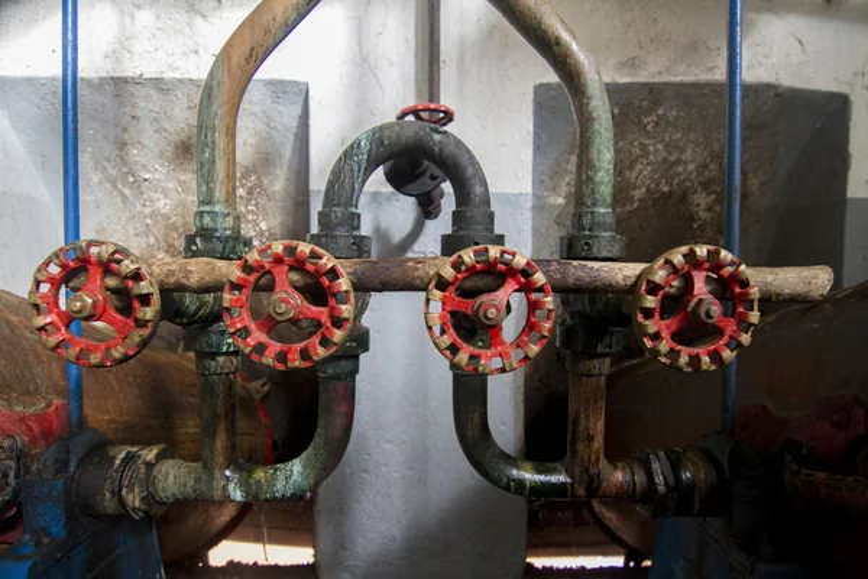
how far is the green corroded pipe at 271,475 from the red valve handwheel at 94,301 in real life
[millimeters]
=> 347 millimeters
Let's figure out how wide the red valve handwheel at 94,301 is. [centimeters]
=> 14.7 centimeters
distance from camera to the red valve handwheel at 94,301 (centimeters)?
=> 60.7 centimeters
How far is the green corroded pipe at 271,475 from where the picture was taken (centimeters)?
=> 80.0 centimeters
